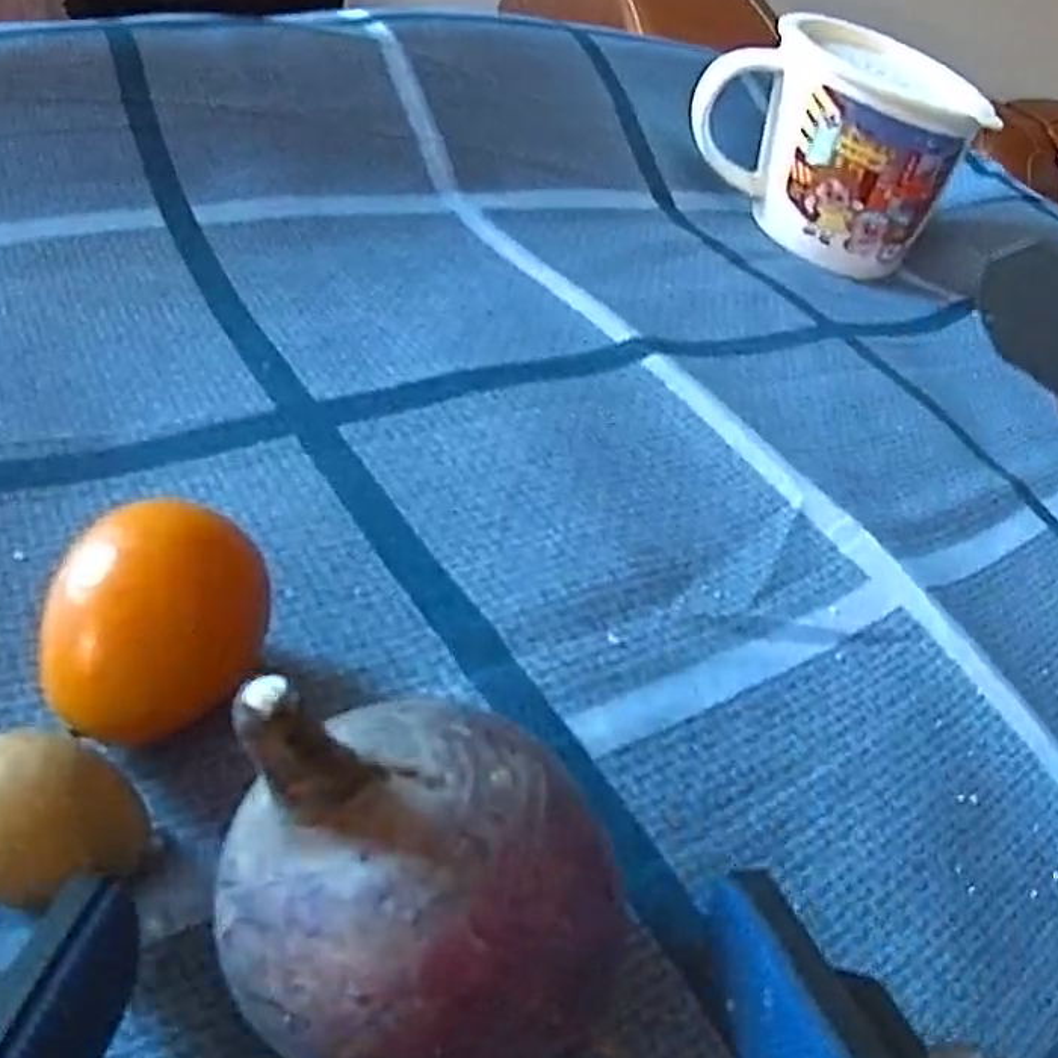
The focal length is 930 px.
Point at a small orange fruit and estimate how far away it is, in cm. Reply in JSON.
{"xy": [156, 608], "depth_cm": 13.1}
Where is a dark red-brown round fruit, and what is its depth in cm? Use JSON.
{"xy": [416, 907], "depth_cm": 9.1}
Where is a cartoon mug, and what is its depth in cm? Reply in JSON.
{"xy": [869, 123], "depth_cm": 28.6}
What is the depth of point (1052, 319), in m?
0.10
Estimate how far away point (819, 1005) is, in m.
0.08
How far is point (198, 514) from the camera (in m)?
0.14
